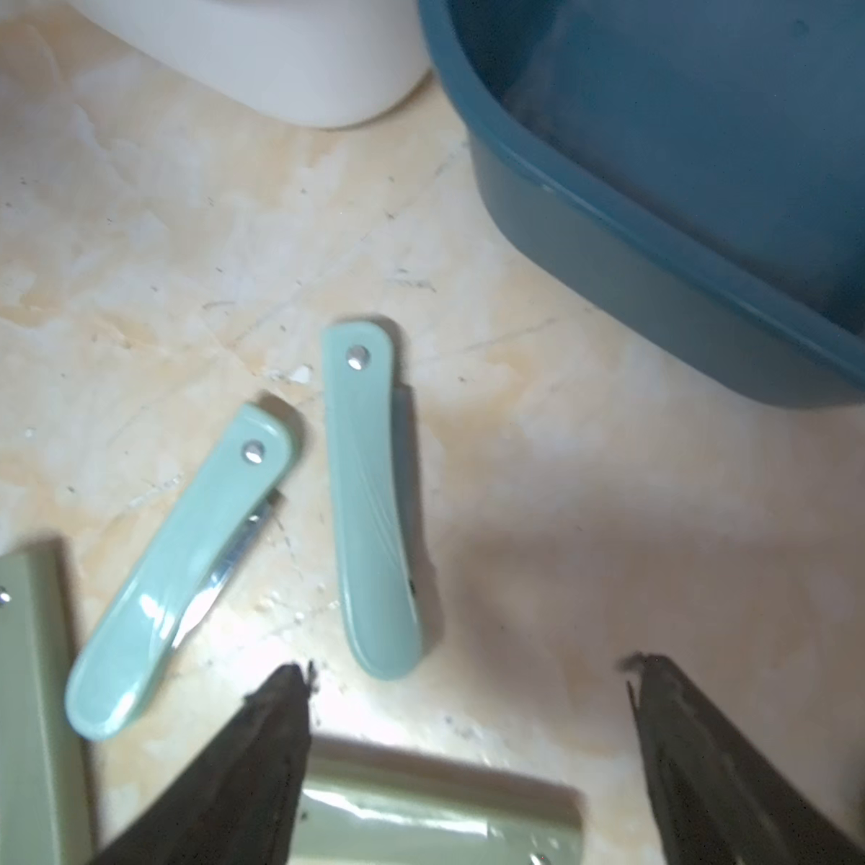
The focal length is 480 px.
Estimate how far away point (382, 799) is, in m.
0.140
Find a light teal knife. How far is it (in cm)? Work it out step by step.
Pixel: (163, 602)
Edge pixels: (143, 554), (213, 598)
Apparent span = √((213 − 143)² + (598 − 554)²) = 83 px
Physical span ≈ 2.3 cm
Depth = focal length × physical span / apparent span = 480 × 2.3 / 83 = 13.3 cm
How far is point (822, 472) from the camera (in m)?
0.147
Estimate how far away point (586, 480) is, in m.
0.148
